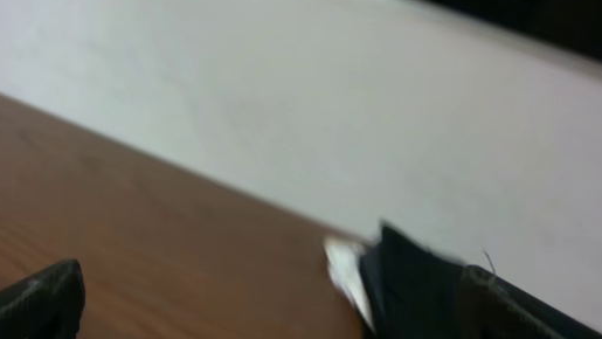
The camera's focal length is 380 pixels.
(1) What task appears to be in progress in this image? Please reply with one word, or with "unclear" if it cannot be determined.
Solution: Unclear
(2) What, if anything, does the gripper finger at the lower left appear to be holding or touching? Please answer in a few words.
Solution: Nothing visible
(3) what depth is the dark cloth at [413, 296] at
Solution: 42.9 cm
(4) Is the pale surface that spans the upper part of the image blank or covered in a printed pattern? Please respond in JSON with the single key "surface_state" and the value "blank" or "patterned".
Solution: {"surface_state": "blank"}
